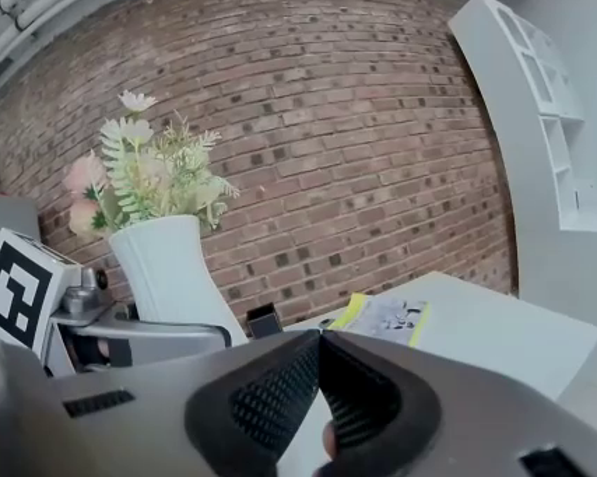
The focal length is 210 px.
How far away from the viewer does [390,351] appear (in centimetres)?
8.1

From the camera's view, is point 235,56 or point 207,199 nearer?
point 207,199

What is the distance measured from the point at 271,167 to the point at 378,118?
45.4 centimetres

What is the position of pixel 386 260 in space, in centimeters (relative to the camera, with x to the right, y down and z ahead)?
(33.3, 8.7, 75.3)

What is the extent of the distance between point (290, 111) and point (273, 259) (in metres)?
0.526

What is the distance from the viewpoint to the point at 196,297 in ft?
0.490

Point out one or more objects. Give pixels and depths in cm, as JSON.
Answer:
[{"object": "vase", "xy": [172, 274], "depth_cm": 14.1}]

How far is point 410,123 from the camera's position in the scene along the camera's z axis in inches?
28.23

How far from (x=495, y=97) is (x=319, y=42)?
839 millimetres

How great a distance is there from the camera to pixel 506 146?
25.55 inches

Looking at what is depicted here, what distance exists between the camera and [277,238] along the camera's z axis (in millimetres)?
715

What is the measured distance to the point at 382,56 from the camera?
2.241 ft

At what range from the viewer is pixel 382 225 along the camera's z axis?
2.431ft

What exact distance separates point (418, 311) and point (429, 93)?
3.012ft

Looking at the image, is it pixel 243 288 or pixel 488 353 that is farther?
pixel 243 288

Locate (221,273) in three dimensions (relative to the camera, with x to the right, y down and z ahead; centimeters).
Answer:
(-26.4, 12.0, 70.9)

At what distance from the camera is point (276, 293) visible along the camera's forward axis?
2.392 feet
